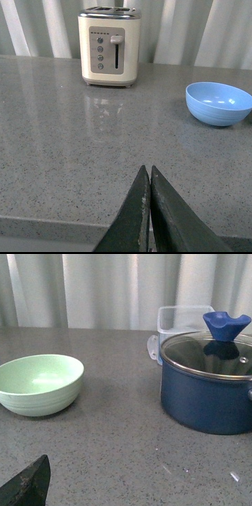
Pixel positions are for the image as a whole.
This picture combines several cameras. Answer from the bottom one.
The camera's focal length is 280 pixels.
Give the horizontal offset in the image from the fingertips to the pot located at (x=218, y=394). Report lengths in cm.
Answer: Right by 9 cm
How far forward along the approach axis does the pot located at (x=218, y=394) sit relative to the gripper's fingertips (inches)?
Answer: 8 in
